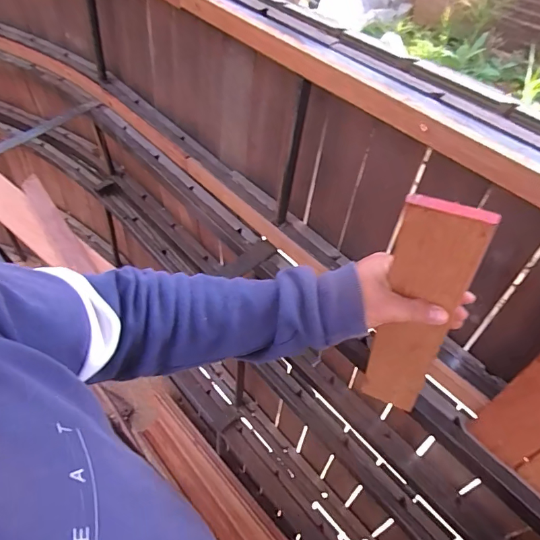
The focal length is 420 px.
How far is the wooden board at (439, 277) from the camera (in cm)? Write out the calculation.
Opposite edges: (455, 201), (369, 395)
True span ≈ 21.8 cm
Apparent span = √((455 − 369)² + (395 − 201)²) = 212 px
Distance from the camera = focal length × true span ÷ apparent span = 420 × 21.8 ÷ 212 = 43.2 cm
